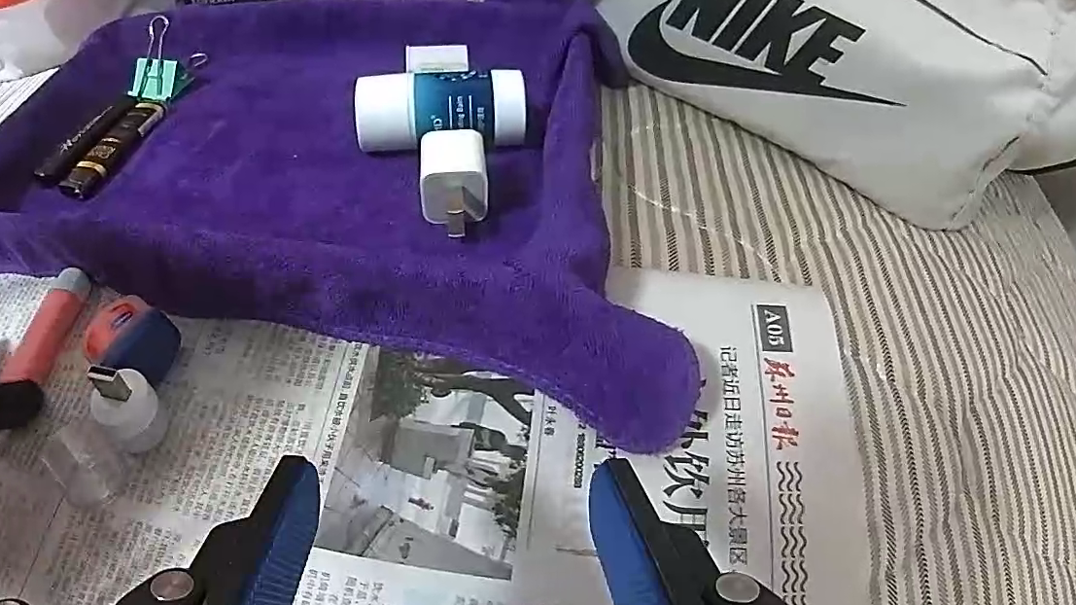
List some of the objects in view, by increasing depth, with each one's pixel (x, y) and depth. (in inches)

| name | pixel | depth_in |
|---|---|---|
| white power adapter | [454, 189] | 8.9 |
| white blue bottle | [393, 112] | 9.8 |
| teal binder clip | [156, 78] | 12.6 |

